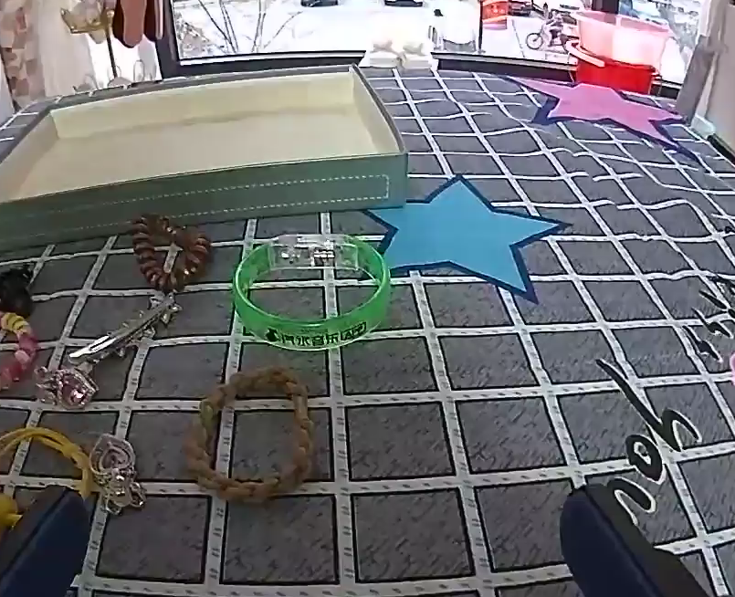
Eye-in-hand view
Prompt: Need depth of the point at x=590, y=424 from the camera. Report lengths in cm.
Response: 20.9 cm

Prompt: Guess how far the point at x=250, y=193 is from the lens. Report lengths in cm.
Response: 31.6 cm

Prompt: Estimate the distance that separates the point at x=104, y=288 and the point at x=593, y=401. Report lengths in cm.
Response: 24.3 cm

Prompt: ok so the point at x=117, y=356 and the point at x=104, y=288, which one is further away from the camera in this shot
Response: the point at x=104, y=288

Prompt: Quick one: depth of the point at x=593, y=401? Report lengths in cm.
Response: 21.9 cm

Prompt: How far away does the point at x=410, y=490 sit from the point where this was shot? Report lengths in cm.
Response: 18.5 cm

